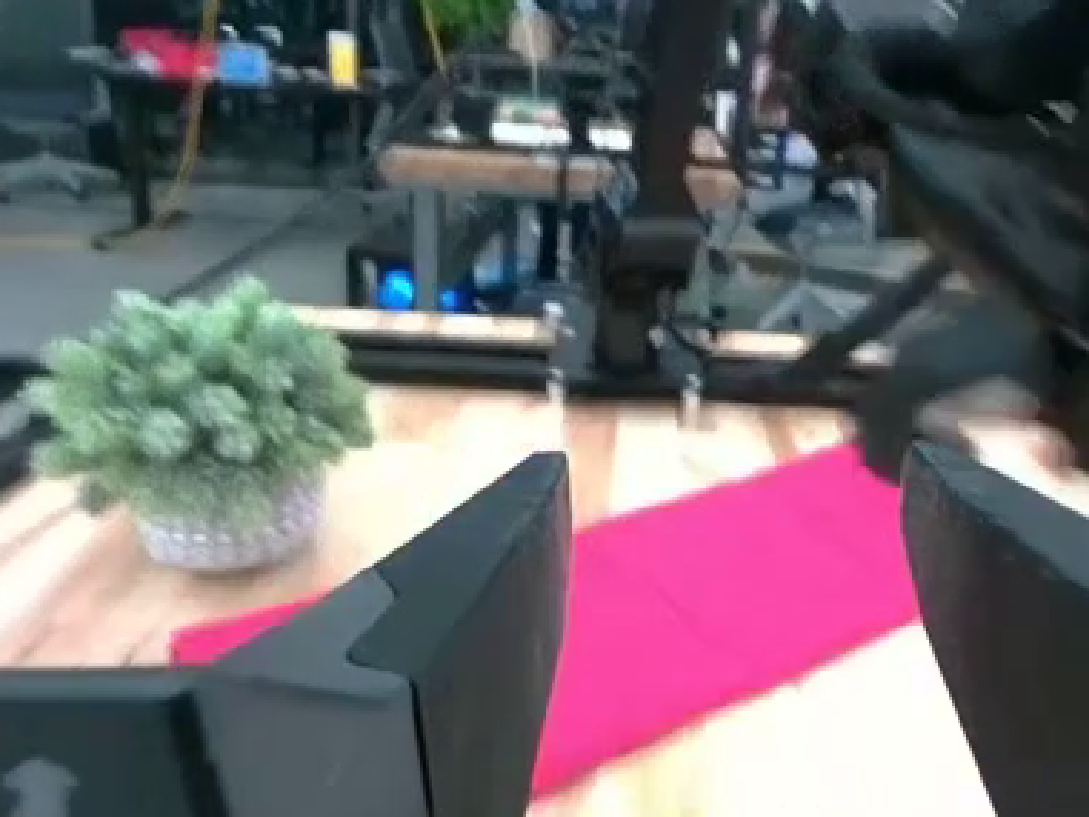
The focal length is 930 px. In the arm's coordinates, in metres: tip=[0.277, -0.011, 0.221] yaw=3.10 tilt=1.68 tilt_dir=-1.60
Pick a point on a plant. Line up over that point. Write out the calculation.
Plant: pixel (198, 401)
Where the gripper would land: below the picture
Offset right in the picture ≈ -0.208 m
Offset up in the picture ≈ 0.299 m
Picture right, in the arm's axes = (cos(yaw), sin(yaw)) = (cos(3.10), sin(3.10)) = (-0.999, 0.042)
Picture up, in the arm's axes = (-sin(yaw), cos(yaw)) = (-0.042, -0.999)
Move = offset right × picture right + offset up × picture up = -0.208 × (-0.999, 0.042) + 0.299 × (-0.042, -0.999) = (0.195, -0.307) m
Goal = tip + move = (0.277, -0.011) + (0.195, -0.307) = (0.472, -0.318) m
Distance to move = √(0.195² + (-0.307)²) = 0.364 m
Lined up to begin with (within 0.02 m)? 0.364 ≥ 0.02, so no
